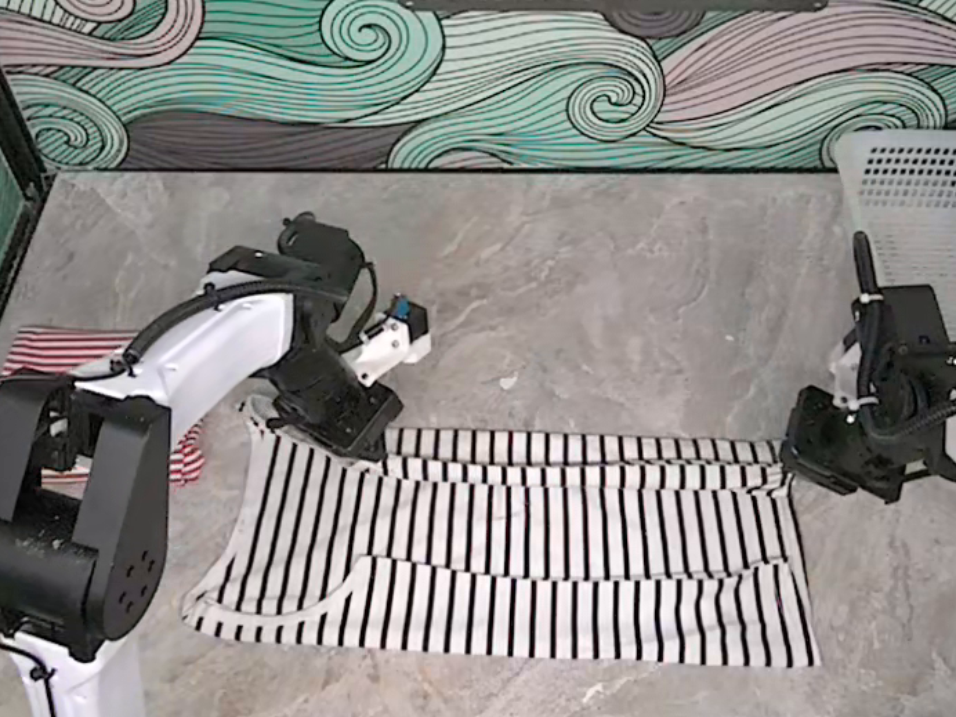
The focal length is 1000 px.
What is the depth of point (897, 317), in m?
0.748
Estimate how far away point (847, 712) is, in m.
0.837
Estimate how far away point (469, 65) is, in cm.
115.3
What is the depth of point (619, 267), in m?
1.142
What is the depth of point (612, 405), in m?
1.031
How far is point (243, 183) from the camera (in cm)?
122.9
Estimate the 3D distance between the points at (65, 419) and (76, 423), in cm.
0.7
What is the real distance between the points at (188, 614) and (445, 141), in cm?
61.8
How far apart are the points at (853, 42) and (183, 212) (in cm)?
79.8
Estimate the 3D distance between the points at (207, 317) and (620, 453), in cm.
49.2
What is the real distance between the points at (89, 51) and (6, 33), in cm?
8.8
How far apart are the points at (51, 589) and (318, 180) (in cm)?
77.8
